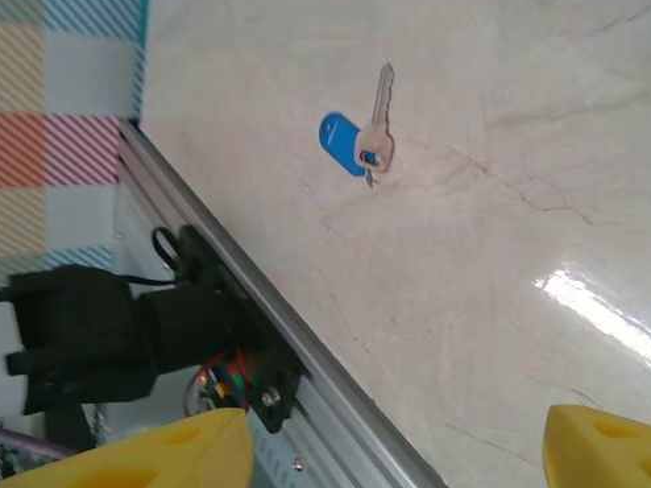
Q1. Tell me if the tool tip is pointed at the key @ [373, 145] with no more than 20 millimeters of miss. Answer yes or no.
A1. Yes.

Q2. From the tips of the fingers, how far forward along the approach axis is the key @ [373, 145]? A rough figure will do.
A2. About 0.20 meters along the axis.

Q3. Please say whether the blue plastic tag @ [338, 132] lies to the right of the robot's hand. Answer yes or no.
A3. No.

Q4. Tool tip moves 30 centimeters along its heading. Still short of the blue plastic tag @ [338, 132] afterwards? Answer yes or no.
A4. No.

